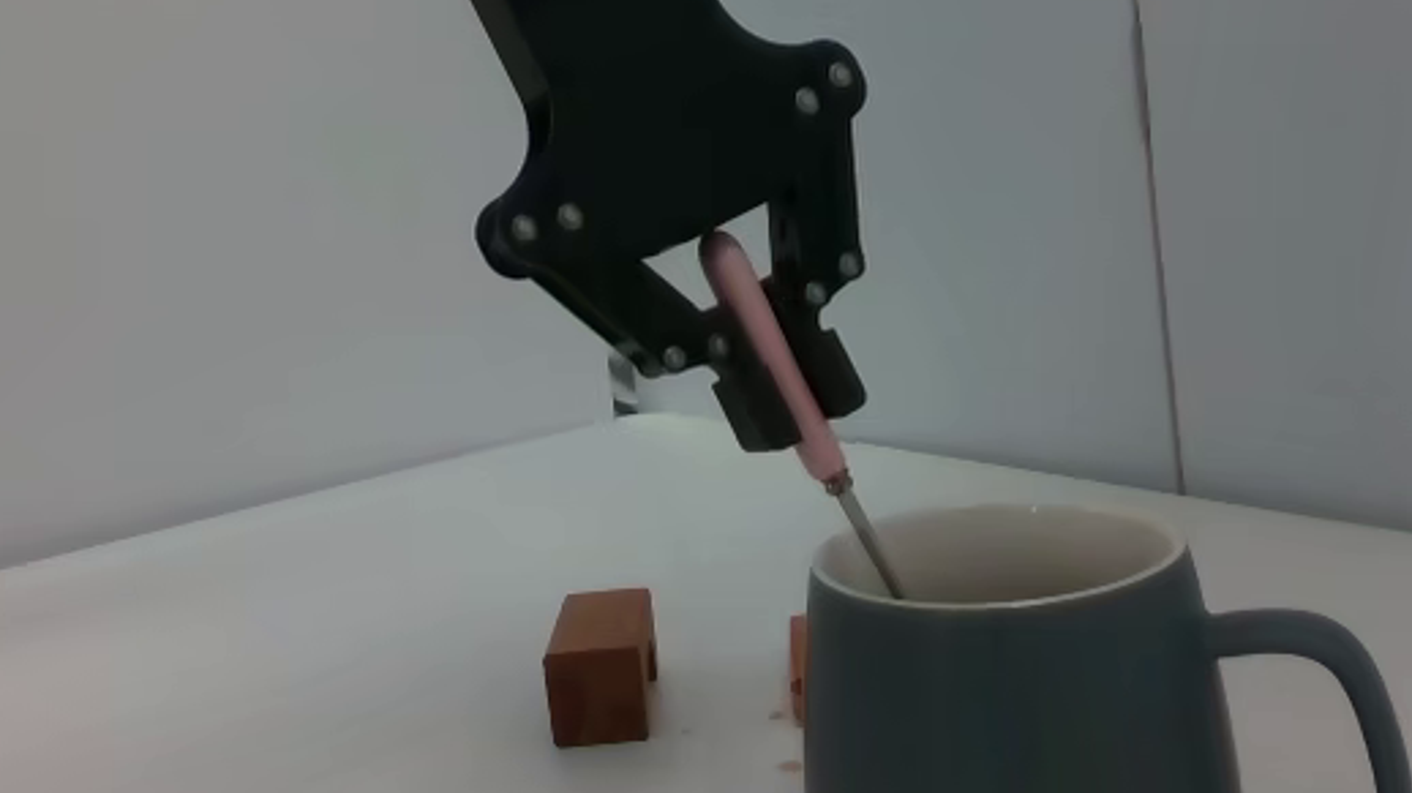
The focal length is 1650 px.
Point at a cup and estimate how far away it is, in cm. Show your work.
Pixel: (1023, 753)
Edge pixels: (805, 711), (1391, 711)
Apparent span = 1391 - 805 = 586 px
True span ~ 11.8 cm
Depth = focal length * true span / apparent span = 1650 * 11.8 / 586 = 33.2 cm
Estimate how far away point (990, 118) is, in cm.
77.5
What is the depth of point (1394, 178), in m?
0.62
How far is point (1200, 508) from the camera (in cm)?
70.2
